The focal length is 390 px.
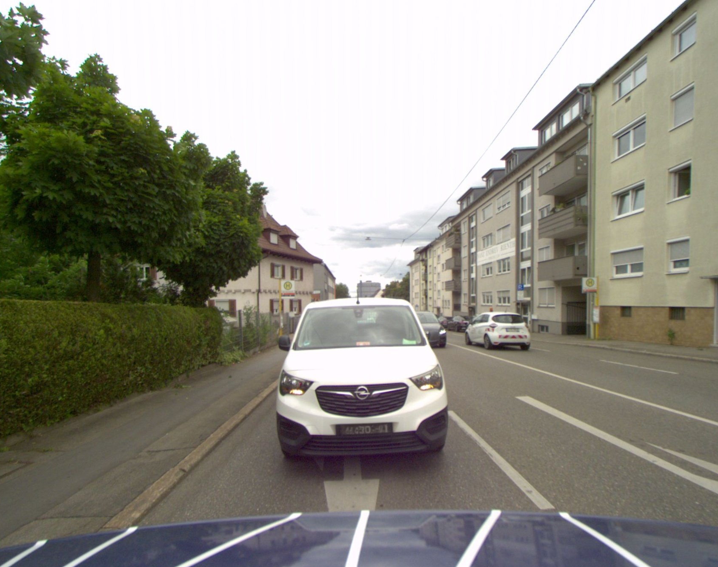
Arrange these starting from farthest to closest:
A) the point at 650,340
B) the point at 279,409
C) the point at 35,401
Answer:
the point at 650,340 > the point at 35,401 > the point at 279,409

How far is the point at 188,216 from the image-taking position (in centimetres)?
657

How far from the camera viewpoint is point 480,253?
39928mm

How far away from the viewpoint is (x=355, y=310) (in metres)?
5.45

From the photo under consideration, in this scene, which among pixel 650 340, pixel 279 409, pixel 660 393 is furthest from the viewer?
pixel 650 340

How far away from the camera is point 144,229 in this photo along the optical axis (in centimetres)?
592

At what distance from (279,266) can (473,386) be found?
25918 mm

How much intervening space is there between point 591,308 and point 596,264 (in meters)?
2.40

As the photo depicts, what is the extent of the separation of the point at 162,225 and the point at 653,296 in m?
18.9

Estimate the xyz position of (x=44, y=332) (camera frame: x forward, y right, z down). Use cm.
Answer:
(469, -378, 61)

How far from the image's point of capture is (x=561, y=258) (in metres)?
22.4

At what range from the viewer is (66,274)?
11720 millimetres

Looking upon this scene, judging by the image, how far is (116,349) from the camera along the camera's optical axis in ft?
19.4

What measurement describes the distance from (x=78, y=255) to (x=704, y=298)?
1875 cm

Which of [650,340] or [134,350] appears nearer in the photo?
[134,350]

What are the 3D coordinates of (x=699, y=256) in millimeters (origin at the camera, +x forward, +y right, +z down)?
(14439, 12763, -967)

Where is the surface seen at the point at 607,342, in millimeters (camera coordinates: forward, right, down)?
(18484, 12105, 2909)

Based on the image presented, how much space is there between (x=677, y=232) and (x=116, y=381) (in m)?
19.4

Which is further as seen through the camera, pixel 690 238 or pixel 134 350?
pixel 690 238

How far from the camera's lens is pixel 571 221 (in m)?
21.5

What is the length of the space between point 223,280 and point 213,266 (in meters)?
0.50

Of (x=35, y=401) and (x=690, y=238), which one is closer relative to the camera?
(x=35, y=401)

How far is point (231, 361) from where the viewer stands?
1176 centimetres
